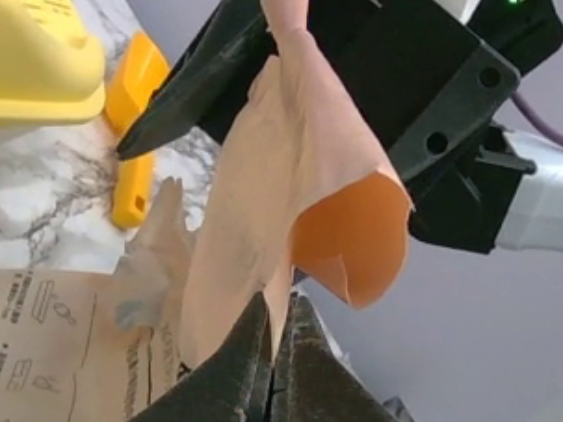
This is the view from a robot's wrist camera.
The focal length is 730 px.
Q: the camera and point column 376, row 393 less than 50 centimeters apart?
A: No.
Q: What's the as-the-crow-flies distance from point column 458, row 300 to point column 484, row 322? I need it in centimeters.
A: 4.1 centimeters.
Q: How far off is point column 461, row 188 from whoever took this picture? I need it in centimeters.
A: 37.4 centimeters.
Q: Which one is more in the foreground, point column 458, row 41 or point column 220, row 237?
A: Point column 220, row 237.
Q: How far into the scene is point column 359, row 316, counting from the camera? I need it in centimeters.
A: 91.1 centimeters.
